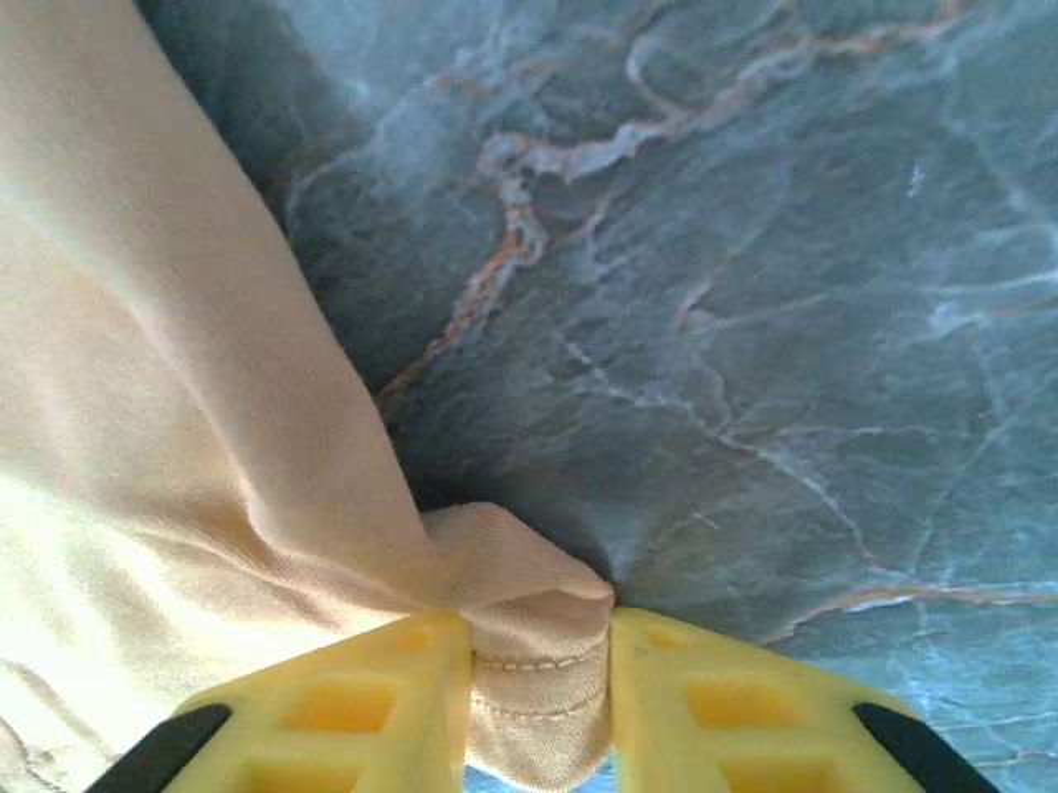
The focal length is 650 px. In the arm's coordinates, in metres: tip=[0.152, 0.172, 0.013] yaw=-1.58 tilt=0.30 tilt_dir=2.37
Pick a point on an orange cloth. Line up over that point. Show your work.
Orange cloth: at (210, 521)
Going straight down, the gripper lands at: (538, 634)
Offset right in the picture: about -0.040 m
Offset up in the picture: about 0.023 m
Picture right, in the arm's axes = (cos(yaw), sin(yaw)) = (cos(-1.58), sin(-1.58)) = (-0.009, -1.000)
Picture up, in the arm's axes = (-sin(yaw), cos(yaw)) = (1.000, -0.009)
Move = offset right * picture right + offset up * picture up = -0.040 * (-0.009, -1.000) + 0.023 * (1.000, -0.009) = (0.023, 0.040) m
Target = tip + move = (0.152, 0.172) + (0.023, 0.040) = (0.175, 0.212) m
Length of the move = sqrt(0.023^2 + 0.040^2) = 0.046 m
Lined up before the move (within 0.02 m)? 0.046 >= 0.02, so no
